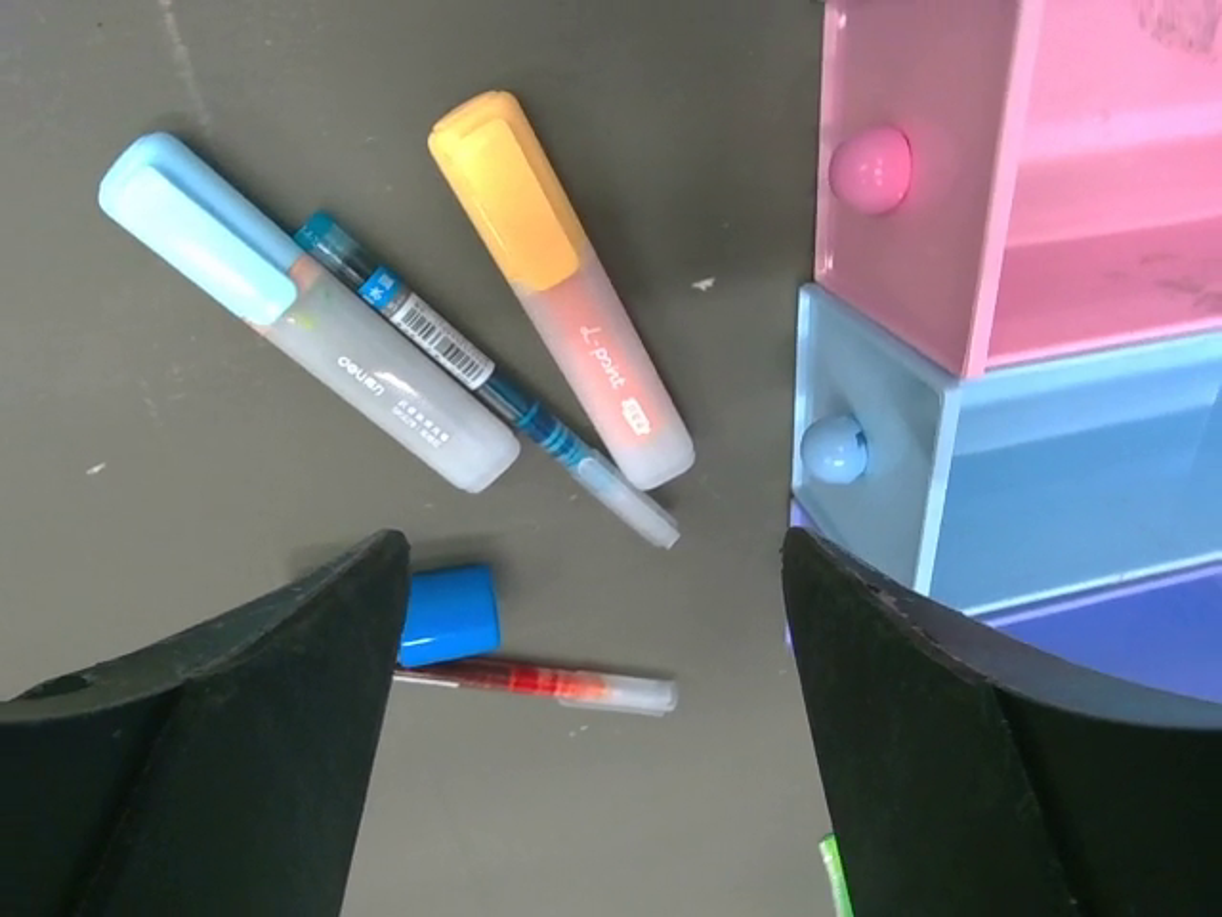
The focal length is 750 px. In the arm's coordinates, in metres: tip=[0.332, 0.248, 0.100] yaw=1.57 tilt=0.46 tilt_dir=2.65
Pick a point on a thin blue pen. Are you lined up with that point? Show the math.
Thin blue pen: pixel (480, 373)
Going straight down, the gripper lands at: (534, 414)
Error right in the image ~ -0.015 m
Error up in the image ~ 0.014 m
Image right, in the arm's axes = (cos(yaw), sin(yaw)) = (cos(1.57), sin(1.57)) = (0.001, 1.000)
Image up, in the arm's axes = (-sin(yaw), cos(yaw)) = (-1.000, 0.001)
Move = error right * image right + error up * image up = -0.015 * (0.001, 1.000) + 0.014 * (-1.000, 0.001) = (-0.014, -0.015) m
Target = tip + move = (0.332, 0.248) + (-0.014, -0.015) = (0.318, 0.233) m
Length of the move = sqrt((-0.014)**2 + (-0.015)**2) = 0.021 m
Lined up (within 0.02 m)? 0.021 >= 0.02, so no
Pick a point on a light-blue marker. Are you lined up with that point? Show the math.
Light-blue marker: pixel (306, 316)
Going straight down, the gripper lands at: (534, 414)
Error right in the image ~ -0.057 m
Error up in the image ~ 0.034 m
Image right, in the arm's axes = (cos(yaw), sin(yaw)) = (cos(1.57), sin(1.57)) = (0.001, 1.000)
Image up, in the arm's axes = (-sin(yaw), cos(yaw)) = (-1.000, 0.001)
Move = error right * image right + error up * image up = -0.057 * (0.001, 1.000) + 0.034 * (-1.000, 0.001) = (-0.034, -0.057) m
Target = tip + move = (0.332, 0.248) + (-0.034, -0.057) = (0.298, 0.191) m
Length of the move = sqrt((-0.034)**2 + (-0.057)**2) = 0.066 m
Lined up (within 0.02 m)? 0.066 >= 0.02, so no
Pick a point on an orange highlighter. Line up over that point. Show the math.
Orange highlighter: pixel (562, 287)
Going straight down, the gripper lands at: (534, 414)
Error right in the image ~ 0.007 m
Error up in the image ~ 0.039 m
Image right, in the arm's axes = (cos(yaw), sin(yaw)) = (cos(1.57), sin(1.57)) = (0.001, 1.000)
Image up, in the arm's axes = (-sin(yaw), cos(yaw)) = (-1.000, 0.001)
Move = error right * image right + error up * image up = 0.007 * (0.001, 1.000) + 0.039 * (-1.000, 0.001) = (-0.039, 0.007) m
Target = tip + move = (0.332, 0.248) + (-0.039, 0.007) = (0.293, 0.255) m
Length of the move = sqrt((-0.039)**2 + 0.007**2) = 0.040 m
Already lined up (within 0.02 m)? 0.040 >= 0.02, so no
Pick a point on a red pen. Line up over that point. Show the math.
Red pen: pixel (543, 684)
Going straight down, the gripper lands at: (534, 414)
Error right in the image ~ 0.000 m
Error up in the image ~ -0.108 m
Image right, in the arm's axes = (cos(yaw), sin(yaw)) = (cos(1.57), sin(1.57)) = (0.001, 1.000)
Image up, in the arm's axes = (-sin(yaw), cos(yaw)) = (-1.000, 0.001)
Move = error right * image right + error up * image up = 0.000 * (0.001, 1.000) + (-0.108) * (-1.000, 0.001) = (0.108, 0.000) m
Target = tip + move = (0.332, 0.248) + (0.108, 0.000) = (0.440, 0.248) m
Length of the move = sqrt(0.108**2 + 0.000**2) = 0.108 m
Already lined up (within 0.02 m)? 0.108 >= 0.02, so no
